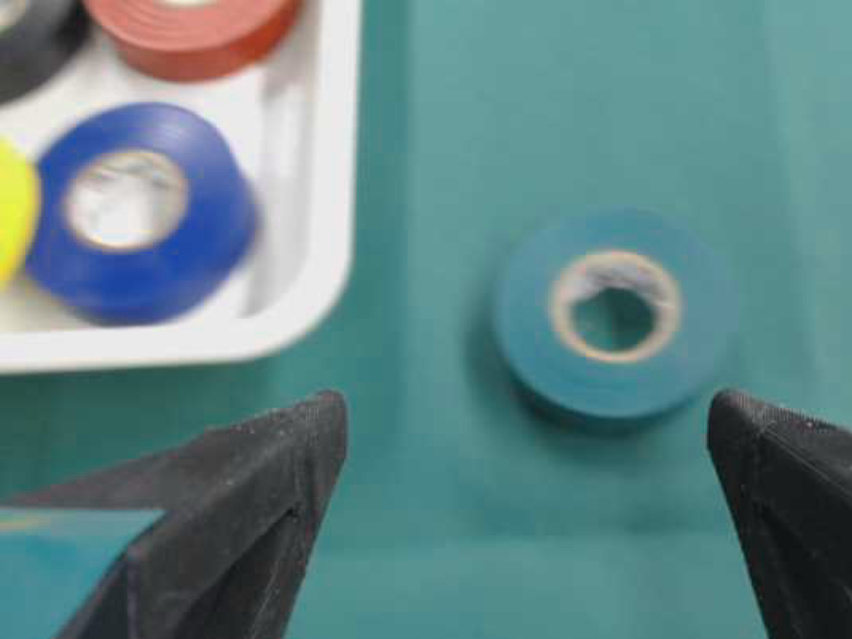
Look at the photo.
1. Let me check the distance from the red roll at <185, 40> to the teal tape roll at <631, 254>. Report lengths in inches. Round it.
7 in
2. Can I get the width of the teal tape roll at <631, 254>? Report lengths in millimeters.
70 mm
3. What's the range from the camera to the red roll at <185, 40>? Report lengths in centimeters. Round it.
35 cm
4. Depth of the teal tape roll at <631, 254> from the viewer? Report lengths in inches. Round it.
13 in
